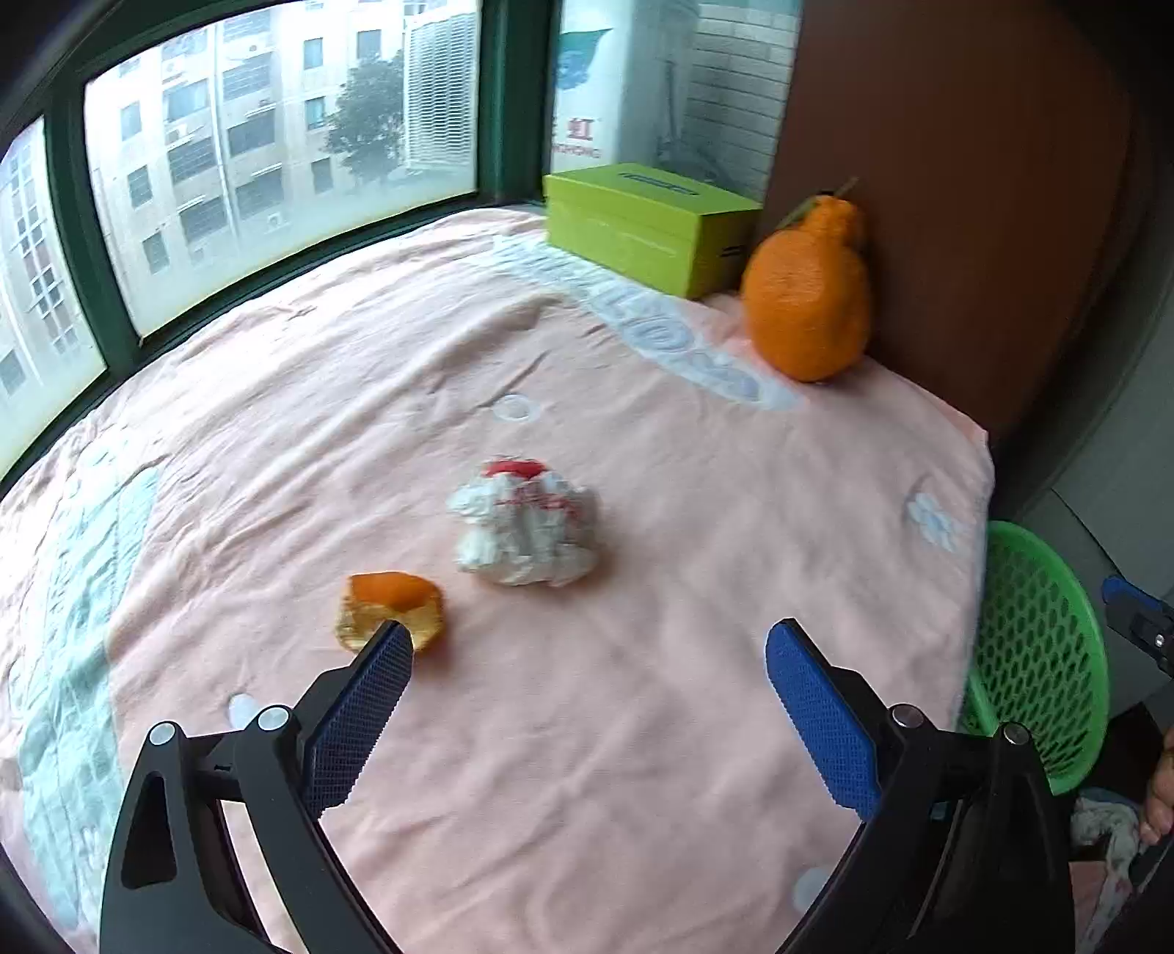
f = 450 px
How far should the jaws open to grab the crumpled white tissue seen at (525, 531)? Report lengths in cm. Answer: about 5.5 cm
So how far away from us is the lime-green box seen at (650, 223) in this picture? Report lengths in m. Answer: about 0.355 m
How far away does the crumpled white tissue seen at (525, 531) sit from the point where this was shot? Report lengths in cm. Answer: about 17.4 cm
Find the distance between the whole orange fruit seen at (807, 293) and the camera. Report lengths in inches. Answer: about 10.4 in
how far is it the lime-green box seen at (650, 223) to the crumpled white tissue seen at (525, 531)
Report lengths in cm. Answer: about 33.1 cm
